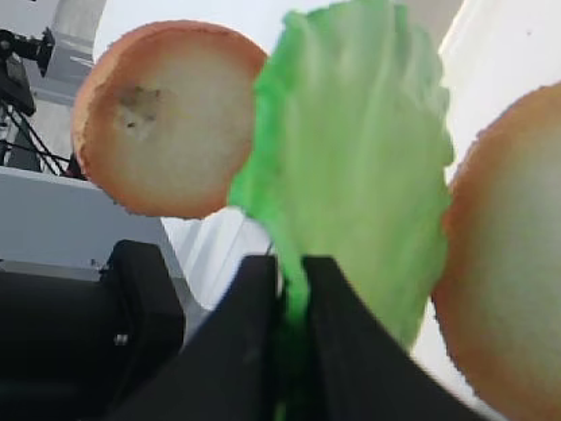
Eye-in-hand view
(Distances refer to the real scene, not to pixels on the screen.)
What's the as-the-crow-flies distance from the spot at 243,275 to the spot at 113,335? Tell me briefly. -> They're about 13.3 inches apart.
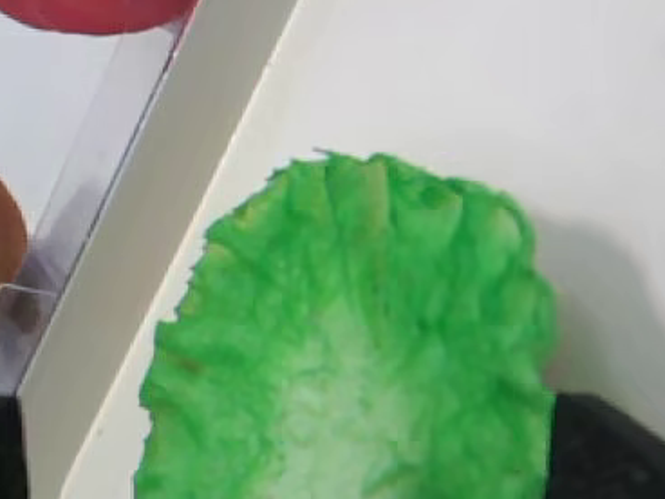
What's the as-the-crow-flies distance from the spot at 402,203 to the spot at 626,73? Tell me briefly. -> They're about 2.2 inches apart.
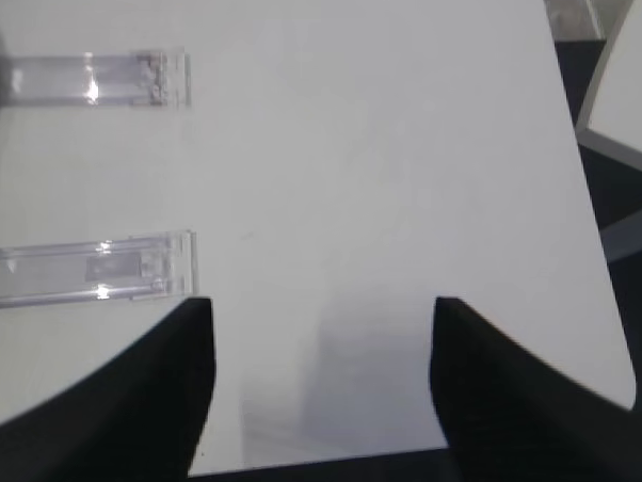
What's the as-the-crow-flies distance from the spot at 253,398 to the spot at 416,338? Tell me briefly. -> They're about 4.1 inches apart.
